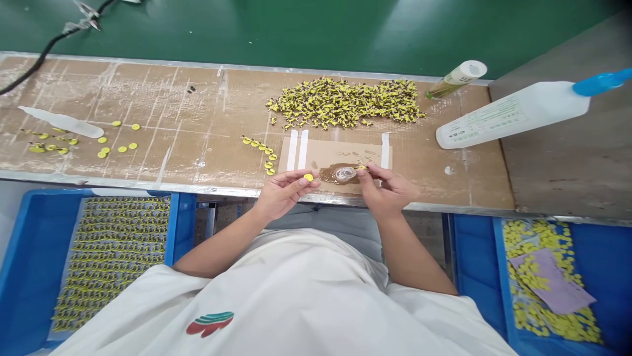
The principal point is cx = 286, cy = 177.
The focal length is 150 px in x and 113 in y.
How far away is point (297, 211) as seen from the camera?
17.47 inches

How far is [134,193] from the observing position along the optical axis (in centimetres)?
55.4

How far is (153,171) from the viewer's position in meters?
0.34

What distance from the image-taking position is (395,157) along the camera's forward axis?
33.8cm

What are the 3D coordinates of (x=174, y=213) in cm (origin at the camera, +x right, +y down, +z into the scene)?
(-31.5, 13.5, 43.5)

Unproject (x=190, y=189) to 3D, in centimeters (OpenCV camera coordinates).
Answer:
(-20.6, 3.5, 33.2)

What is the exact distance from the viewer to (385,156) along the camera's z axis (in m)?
0.34

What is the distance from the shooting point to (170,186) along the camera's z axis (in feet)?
1.09

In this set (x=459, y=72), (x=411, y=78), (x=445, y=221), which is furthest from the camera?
(x=445, y=221)

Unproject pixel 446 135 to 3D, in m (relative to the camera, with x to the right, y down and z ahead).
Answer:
(0.337, -0.115, 0.324)

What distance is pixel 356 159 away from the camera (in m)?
0.34

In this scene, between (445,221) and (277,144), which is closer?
(277,144)

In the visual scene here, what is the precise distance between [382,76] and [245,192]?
498 millimetres

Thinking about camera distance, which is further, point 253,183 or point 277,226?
point 277,226

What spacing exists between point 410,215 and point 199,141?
1.36 meters

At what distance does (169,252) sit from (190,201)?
19.6 centimetres

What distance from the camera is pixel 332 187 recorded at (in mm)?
327

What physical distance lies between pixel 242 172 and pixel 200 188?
0.330 ft

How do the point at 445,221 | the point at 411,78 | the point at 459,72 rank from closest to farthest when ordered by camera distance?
the point at 459,72
the point at 411,78
the point at 445,221

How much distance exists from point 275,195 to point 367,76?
0.45m

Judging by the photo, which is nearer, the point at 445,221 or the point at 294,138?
the point at 294,138

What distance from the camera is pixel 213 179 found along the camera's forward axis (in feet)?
1.10

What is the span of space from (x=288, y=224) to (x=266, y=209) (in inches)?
7.31
